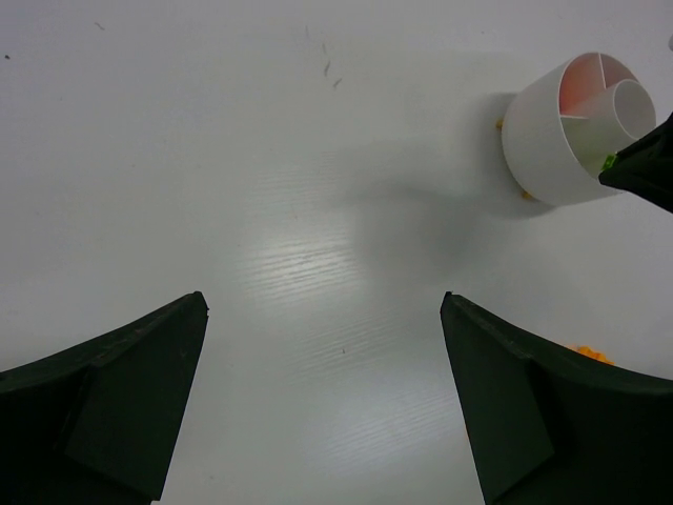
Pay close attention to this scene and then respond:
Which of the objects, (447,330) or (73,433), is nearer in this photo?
(73,433)

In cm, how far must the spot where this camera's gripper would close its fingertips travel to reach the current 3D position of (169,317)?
5.2

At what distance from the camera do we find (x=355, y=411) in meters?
0.372

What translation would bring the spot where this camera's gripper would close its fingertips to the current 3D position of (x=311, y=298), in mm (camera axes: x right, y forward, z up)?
(-19, 221, -22)

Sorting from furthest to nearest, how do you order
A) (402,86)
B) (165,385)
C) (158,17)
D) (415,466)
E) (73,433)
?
(402,86) → (415,466) → (158,17) → (165,385) → (73,433)

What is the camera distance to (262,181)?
0.367 meters

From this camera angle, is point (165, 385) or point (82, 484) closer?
point (82, 484)

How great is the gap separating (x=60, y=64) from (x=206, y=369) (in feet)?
0.872

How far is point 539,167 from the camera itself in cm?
43.3

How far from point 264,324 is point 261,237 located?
0.075 metres

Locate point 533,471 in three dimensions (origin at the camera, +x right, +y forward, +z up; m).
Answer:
(0.039, 0.082, -0.044)

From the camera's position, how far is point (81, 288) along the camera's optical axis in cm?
30.5

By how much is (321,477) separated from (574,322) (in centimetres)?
34.1

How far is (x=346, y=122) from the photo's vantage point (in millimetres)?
406

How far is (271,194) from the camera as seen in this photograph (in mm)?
369

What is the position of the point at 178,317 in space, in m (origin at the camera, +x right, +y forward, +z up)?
(-0.049, 0.125, -0.020)

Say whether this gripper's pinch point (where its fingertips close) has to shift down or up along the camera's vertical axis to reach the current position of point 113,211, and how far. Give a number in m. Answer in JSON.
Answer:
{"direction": "up", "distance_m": 0.051}

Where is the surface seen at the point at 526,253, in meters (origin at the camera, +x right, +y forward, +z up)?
(0.213, 0.471, 0.000)

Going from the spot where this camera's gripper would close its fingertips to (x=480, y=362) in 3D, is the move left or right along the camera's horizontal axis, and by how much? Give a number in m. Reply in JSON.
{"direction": "right", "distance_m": 0.045}

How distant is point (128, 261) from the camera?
0.319 metres

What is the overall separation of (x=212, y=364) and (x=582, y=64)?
0.480 meters

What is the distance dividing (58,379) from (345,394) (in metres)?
0.318

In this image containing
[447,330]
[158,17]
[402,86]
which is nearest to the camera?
[447,330]

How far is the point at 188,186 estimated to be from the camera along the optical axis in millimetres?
343

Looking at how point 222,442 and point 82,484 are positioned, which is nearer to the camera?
point 82,484

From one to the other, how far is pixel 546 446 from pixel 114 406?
8.9 cm

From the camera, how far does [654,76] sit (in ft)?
1.999
